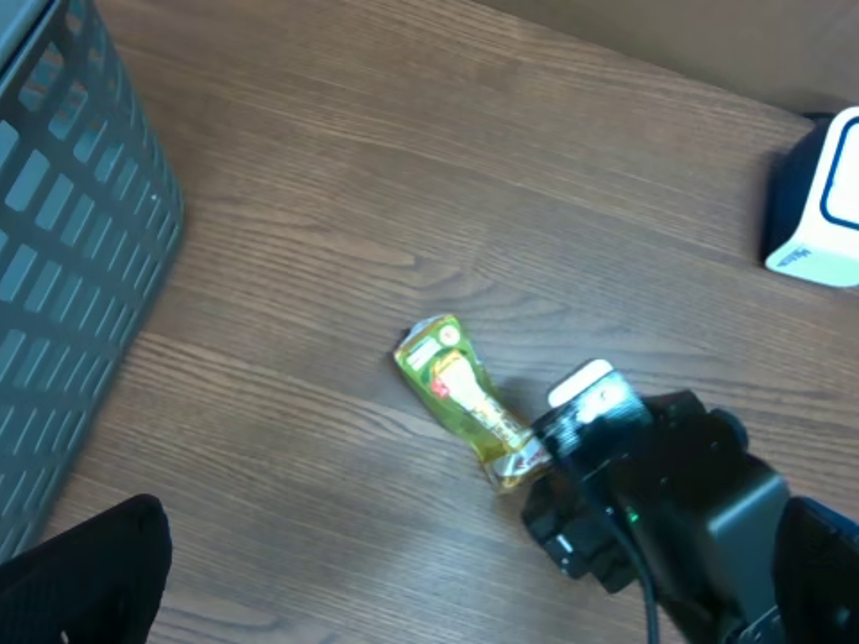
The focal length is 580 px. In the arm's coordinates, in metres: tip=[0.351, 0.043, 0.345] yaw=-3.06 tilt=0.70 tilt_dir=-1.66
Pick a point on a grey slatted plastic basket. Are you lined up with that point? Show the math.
Grey slatted plastic basket: pixel (36, 195)
Spot straight below the gripper: (395, 478)
Error right in the picture: about -0.165 m
Error up in the picture: about 0.122 m
Picture right, in the arm's axes = (cos(yaw), sin(yaw)) = (cos(-3.06), sin(-3.06)) = (-0.997, -0.082)
Picture up, in the arm's axes = (-sin(yaw), cos(yaw)) = (0.082, -0.997)
Move = error right * picture right + error up * picture up = -0.165 * (-0.997, -0.082) + 0.122 * (0.082, -0.997) = (0.175, -0.108) m
Goal = tip + move = (0.351, 0.043) + (0.175, -0.108) = (0.526, -0.065) m
Distance to move = sqrt(0.175^2 + (-0.108)^2) = 0.206 m
Lined up (within 0.02 m)? 0.206 >= 0.02, so no
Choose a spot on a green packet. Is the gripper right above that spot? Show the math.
Green packet: pixel (446, 374)
Spot straight below the gripper: (395, 478)
Error right in the picture: about 0.032 m
Error up in the picture: about 0.071 m
Picture right, in the arm's axes = (cos(yaw), sin(yaw)) = (cos(-3.06), sin(-3.06)) = (-0.997, -0.082)
Picture up, in the arm's axes = (-sin(yaw), cos(yaw)) = (0.082, -0.997)
Move = error right * picture right + error up * picture up = 0.032 * (-0.997, -0.082) + 0.071 * (0.082, -0.997) = (-0.026, -0.073) m
Goal = tip + move = (0.351, 0.043) + (-0.026, -0.073) = (0.325, -0.030) m
Distance to move = sqrt((-0.026)^2 + (-0.073)^2) = 0.077 m
Lined up (within 0.02 m)? 0.077 >= 0.02, so no
